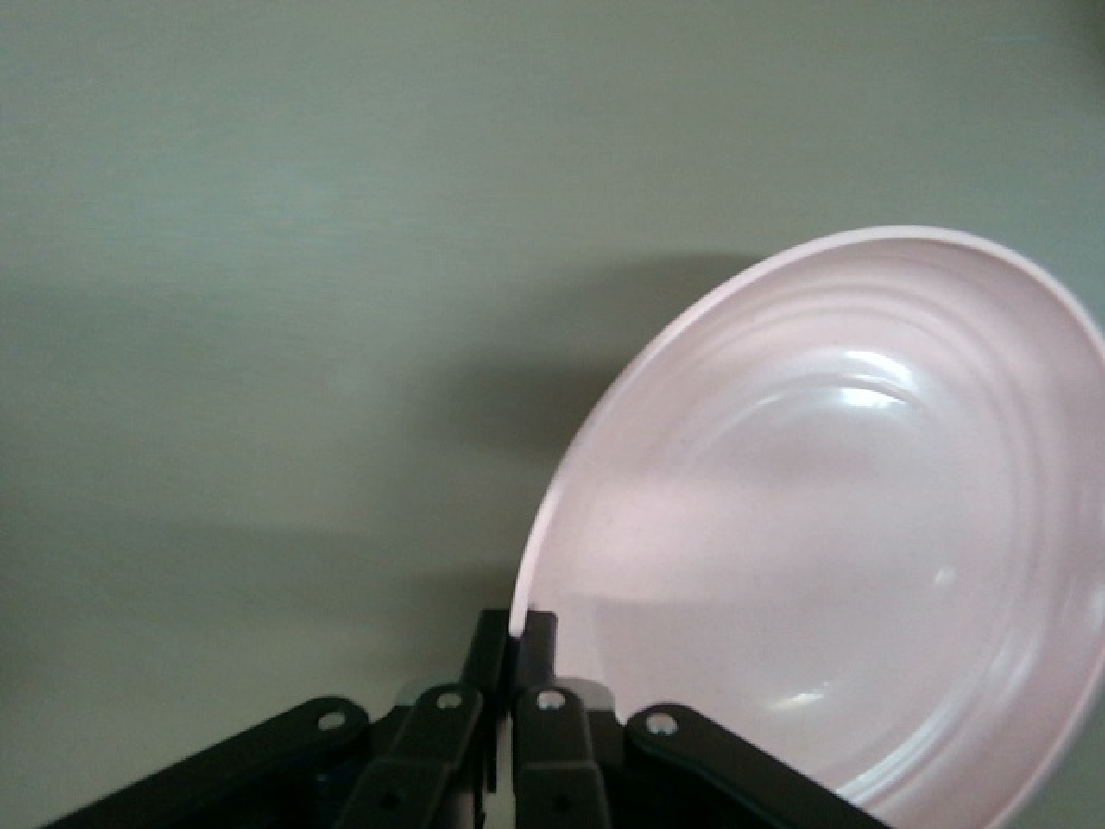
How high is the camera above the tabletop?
21.2 cm
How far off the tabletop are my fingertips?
5.9 cm
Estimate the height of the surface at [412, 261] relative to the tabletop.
0.0 cm
